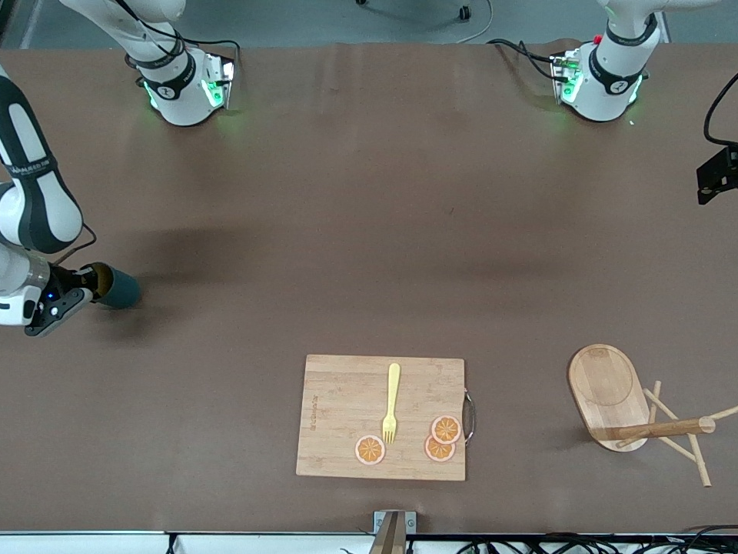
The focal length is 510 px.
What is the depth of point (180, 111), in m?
1.25
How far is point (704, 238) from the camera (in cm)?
116.1
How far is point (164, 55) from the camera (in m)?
1.10
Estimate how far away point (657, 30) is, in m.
1.05
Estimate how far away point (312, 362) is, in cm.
106.0
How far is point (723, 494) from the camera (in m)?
0.97
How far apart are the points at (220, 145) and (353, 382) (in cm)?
68.9
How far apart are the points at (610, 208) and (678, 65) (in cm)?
48.8
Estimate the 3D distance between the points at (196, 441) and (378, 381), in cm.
38.6
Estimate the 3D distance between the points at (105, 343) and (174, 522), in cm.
40.2
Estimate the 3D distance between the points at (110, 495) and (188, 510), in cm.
15.6
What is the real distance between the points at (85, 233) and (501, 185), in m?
0.99
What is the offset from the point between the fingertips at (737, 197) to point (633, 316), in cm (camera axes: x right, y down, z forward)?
6.9, 19.0, 43.1
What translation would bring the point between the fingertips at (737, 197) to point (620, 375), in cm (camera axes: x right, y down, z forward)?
1.9, 30.6, 37.8
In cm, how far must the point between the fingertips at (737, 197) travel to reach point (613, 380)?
48.8
